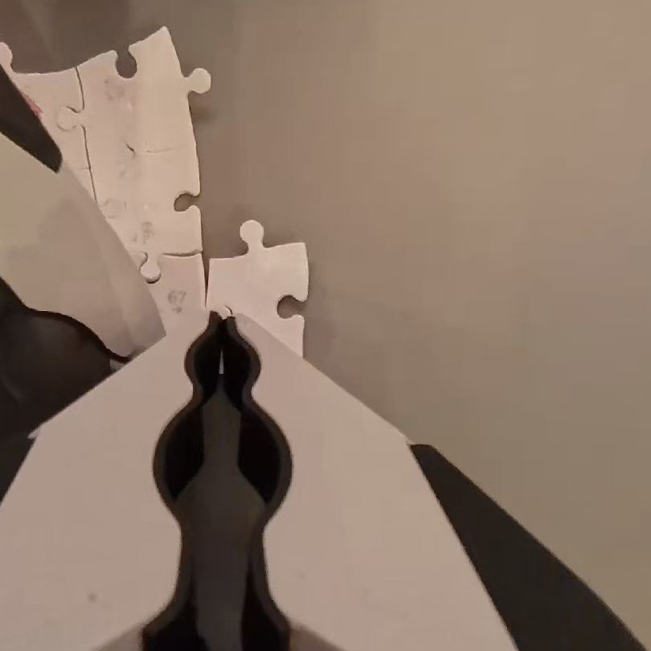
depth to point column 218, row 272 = 15.9 centimeters
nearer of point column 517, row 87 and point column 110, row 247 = Point column 110, row 247
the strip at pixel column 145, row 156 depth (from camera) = 16.7 centimeters
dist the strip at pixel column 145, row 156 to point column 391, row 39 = 6.7 centimeters
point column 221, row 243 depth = 16.2 centimeters
